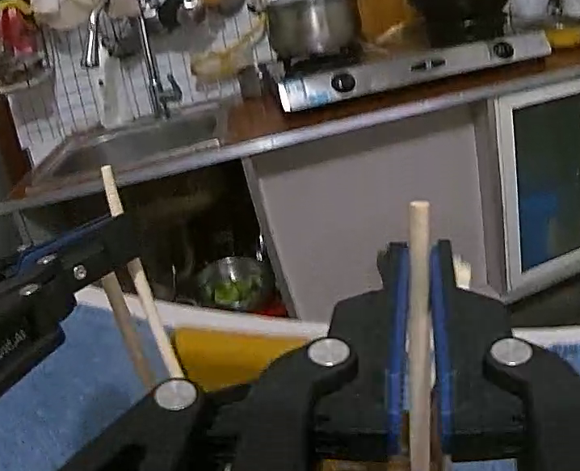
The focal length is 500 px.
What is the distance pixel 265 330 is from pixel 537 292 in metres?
1.210

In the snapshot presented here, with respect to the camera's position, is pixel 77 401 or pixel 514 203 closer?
pixel 77 401

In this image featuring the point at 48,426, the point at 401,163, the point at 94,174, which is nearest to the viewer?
the point at 48,426

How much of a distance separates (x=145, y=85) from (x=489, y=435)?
1579 millimetres

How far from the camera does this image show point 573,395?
0.212 feet

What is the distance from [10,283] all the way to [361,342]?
0.395 ft

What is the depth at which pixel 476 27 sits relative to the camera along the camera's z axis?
116.2 centimetres

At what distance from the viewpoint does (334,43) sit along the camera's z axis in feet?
3.767

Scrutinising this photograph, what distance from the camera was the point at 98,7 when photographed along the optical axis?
1.146 metres

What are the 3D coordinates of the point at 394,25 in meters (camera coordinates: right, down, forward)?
(0.325, -0.675, 1.475)

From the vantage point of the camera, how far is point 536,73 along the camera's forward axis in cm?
106.4

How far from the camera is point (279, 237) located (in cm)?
118.9

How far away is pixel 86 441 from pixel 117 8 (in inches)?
45.03

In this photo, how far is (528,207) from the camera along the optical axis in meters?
1.229

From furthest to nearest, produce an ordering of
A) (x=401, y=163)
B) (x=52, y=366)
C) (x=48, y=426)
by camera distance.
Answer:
(x=401, y=163) > (x=52, y=366) > (x=48, y=426)

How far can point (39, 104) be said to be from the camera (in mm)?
1495

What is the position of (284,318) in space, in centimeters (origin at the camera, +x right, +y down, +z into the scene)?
(-1.9, 21.5, 128.1)

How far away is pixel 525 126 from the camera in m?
1.112

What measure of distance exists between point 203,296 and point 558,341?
112.8 centimetres

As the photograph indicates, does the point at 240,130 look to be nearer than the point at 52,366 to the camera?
No

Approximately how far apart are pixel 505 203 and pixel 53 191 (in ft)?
3.639

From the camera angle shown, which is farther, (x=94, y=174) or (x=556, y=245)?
(x=556, y=245)

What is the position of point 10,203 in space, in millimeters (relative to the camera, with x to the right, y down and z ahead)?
(-665, -33, 1039)
